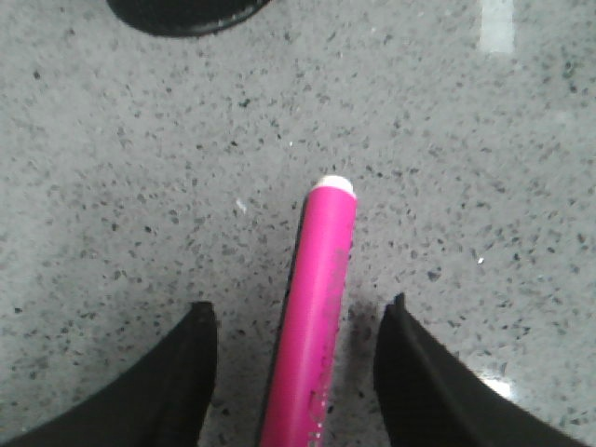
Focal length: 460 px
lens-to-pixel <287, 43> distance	18.5 cm.
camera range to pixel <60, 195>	16.4 cm.
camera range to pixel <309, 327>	12.6 cm.
